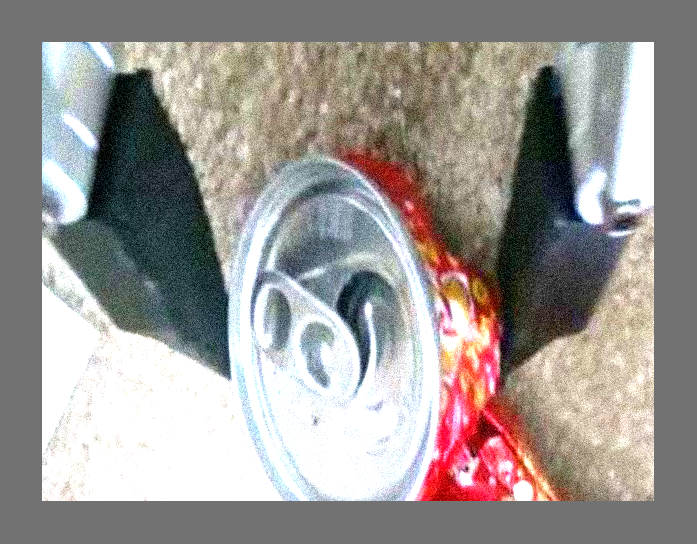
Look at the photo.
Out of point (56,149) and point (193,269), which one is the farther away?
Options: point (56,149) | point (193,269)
point (193,269)
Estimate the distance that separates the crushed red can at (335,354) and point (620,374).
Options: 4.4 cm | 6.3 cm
6.3 cm
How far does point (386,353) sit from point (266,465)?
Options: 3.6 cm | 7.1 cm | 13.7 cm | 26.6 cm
3.6 cm
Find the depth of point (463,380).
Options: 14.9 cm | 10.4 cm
10.4 cm
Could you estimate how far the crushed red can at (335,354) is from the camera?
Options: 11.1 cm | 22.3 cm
11.1 cm
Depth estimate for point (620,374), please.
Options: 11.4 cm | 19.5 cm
11.4 cm
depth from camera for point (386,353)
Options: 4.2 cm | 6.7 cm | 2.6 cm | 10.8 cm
10.8 cm
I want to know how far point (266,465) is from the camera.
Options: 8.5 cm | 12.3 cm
12.3 cm
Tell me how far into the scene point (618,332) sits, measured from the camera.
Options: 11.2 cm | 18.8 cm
11.2 cm
